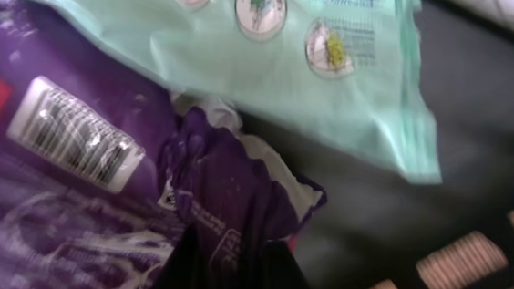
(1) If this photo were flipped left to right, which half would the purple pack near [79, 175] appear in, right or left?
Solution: Right.
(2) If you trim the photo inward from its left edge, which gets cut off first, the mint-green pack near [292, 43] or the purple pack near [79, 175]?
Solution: The purple pack.
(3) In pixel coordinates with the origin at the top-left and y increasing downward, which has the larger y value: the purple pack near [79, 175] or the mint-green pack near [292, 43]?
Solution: The purple pack.
